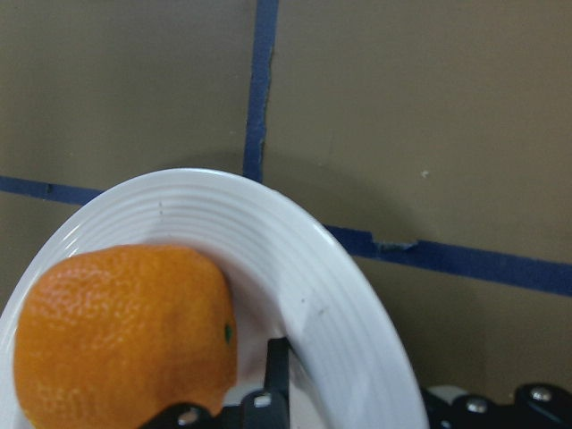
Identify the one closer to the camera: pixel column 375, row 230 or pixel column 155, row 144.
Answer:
pixel column 375, row 230
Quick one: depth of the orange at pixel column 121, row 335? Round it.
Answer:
14 cm
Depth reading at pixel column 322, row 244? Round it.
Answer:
14 cm
